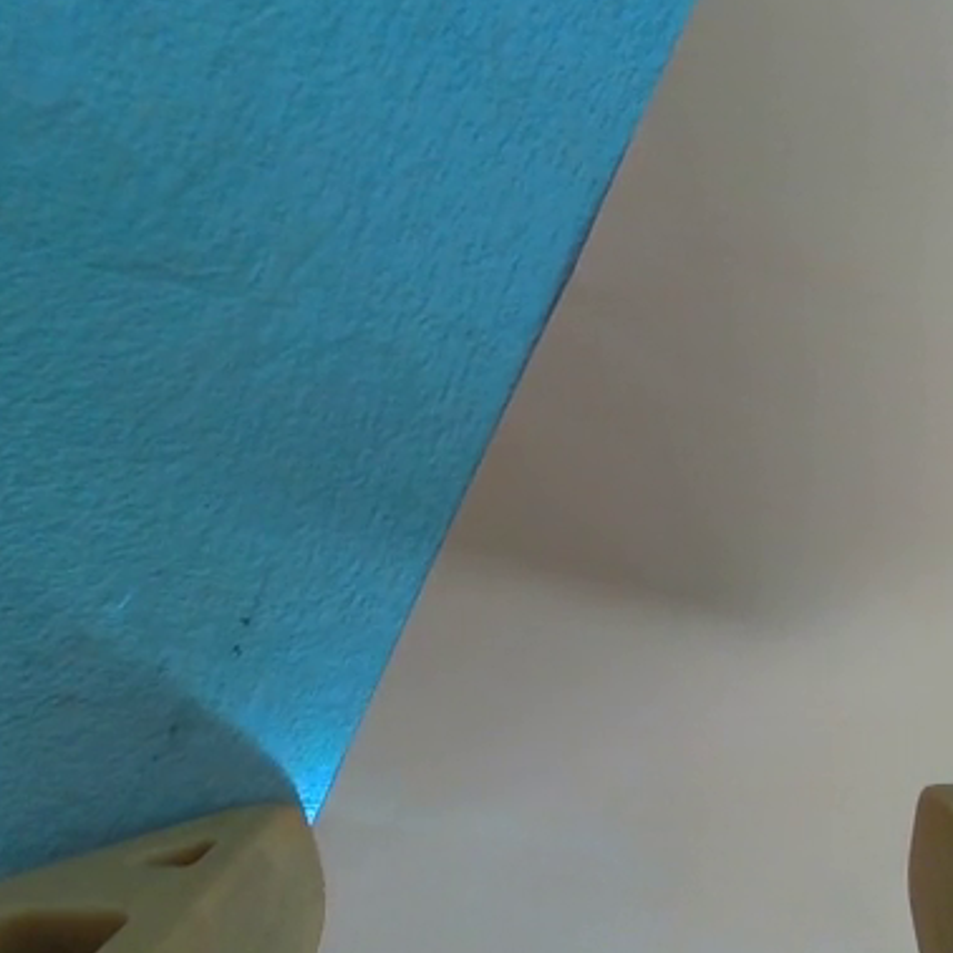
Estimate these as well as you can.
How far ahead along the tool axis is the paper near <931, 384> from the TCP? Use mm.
About 36 mm
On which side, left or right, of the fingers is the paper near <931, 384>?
Right
